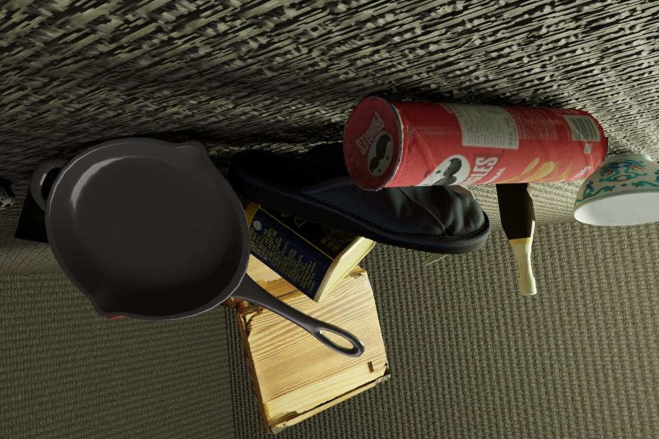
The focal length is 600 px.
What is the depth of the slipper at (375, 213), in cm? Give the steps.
Edge pixels: (234, 156), (488, 234)
Physical size across the line of sight ≈ 25.2 cm
Apparent size = √((488 − 234)² + (234 − 156)²) = 266 px
Distance = focal length × physical size ÷ apparent size = 600 × 25.2 ÷ 266 = 56.8 cm
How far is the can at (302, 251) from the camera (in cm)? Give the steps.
Edge pixels: (246, 205), (374, 245)
Physical size across the line of sight ≈ 14.1 cm
Apparent size = √((374 − 246)² + (245 − 205)²) = 134 px
Distance = focal length × physical size ÷ apparent size = 600 × 14.1 ÷ 134 = 63.1 cm
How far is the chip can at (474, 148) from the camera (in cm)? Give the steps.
Edge pixels: (341, 143), (608, 143)
Physical size across the line of sight ≈ 22.5 cm
Apparent size = 608 − 341 = 267 px
Distance = focal length × physical size ÷ apparent size = 600 × 22.5 ÷ 267 = 50.6 cm
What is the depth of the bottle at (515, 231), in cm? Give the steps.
Edge pixels: (512, 184), (528, 295)
Physical size across the line of sight ≈ 16.1 cm
Apparent size = √((528 − 512)² + (295 − 184)²) = 112 px
Distance = focal length × physical size ÷ apparent size = 600 × 16.1 ÷ 112 = 86.2 cm
